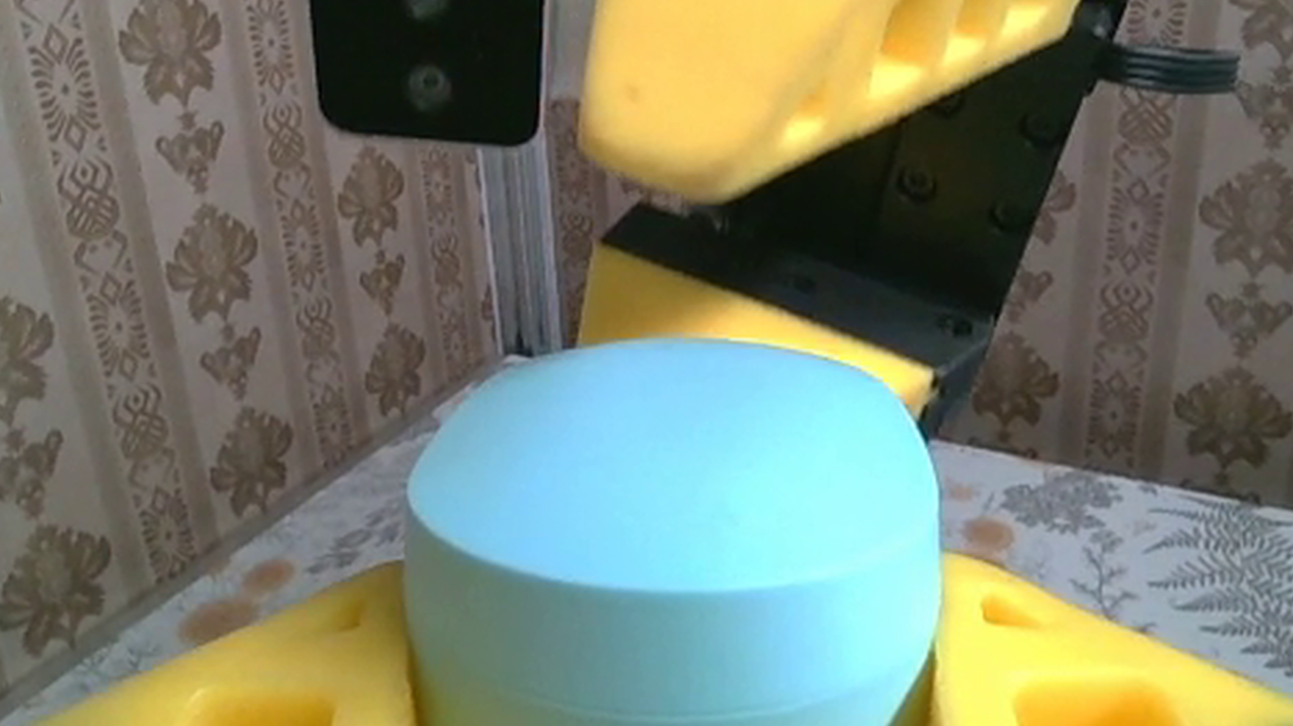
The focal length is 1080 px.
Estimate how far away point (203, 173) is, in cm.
63.9
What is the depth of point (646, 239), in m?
0.18
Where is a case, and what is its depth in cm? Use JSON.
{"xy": [668, 586], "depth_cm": 6.1}
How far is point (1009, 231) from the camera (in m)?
0.17
